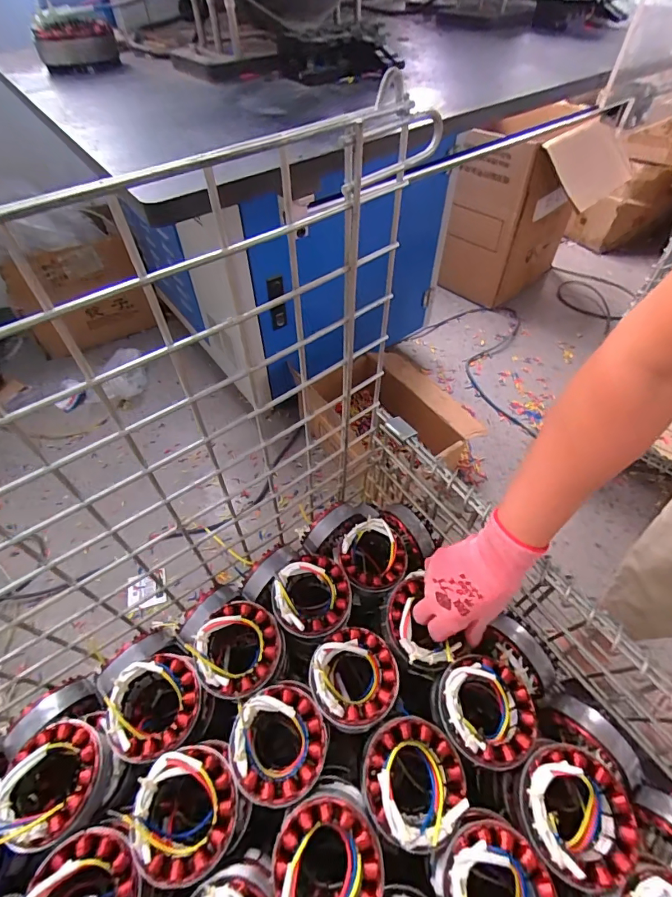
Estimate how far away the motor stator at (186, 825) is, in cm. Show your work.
Edge pixels: (188, 746), (188, 888)
Real size ≈ 12.8 cm
Apparent size = 888 - 746 = 142 px
Focal length ≈ 430 px
Depth = focal length × real size / apparent size = 430 × 12.8 / 142 = 38.8 cm
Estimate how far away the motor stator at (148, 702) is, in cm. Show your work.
Edge pixels: (154, 655), (154, 760)
Real size ≈ 10.4 cm
Apparent size = 760 - 655 = 105 px
Depth = focal length × real size / apparent size = 430 × 10.4 / 105 = 42.6 cm
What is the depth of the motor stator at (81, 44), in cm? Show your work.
Edge pixels: (33, 39), (116, 40)
Real size ≈ 9.9 cm
Apparent size = √((116 - 33)² + (40 - 39)²) = 83 px
Depth = focal length × real size / apparent size = 430 × 9.9 / 83 = 51.3 cm
